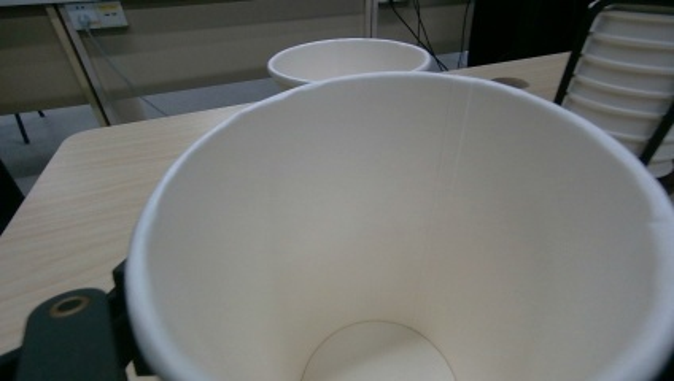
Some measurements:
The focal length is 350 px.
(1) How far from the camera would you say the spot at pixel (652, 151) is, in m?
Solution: 0.228
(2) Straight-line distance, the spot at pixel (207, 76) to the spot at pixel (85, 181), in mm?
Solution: 1373
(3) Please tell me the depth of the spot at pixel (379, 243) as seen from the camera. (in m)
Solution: 0.142
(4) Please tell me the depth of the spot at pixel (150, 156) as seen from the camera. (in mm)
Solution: 331
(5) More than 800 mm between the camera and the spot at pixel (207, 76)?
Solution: Yes.
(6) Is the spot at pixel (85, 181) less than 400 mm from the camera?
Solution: Yes.
